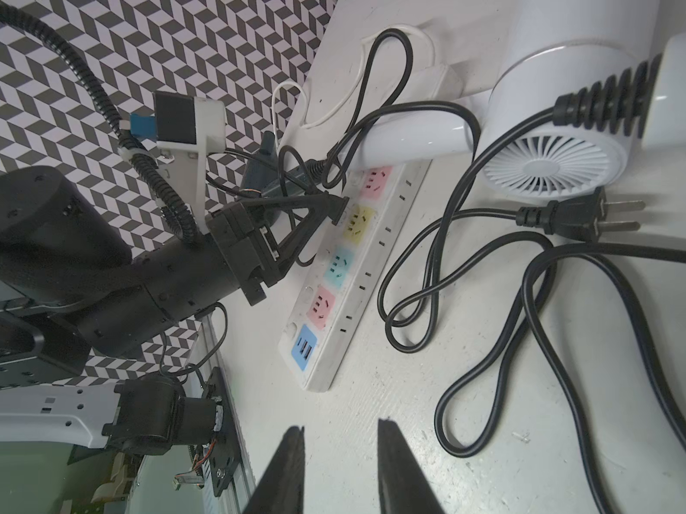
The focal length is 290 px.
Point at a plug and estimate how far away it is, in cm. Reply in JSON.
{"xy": [573, 218], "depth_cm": 14.9}
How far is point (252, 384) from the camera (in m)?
0.380
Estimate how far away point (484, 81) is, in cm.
23.1
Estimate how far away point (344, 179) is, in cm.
29.7
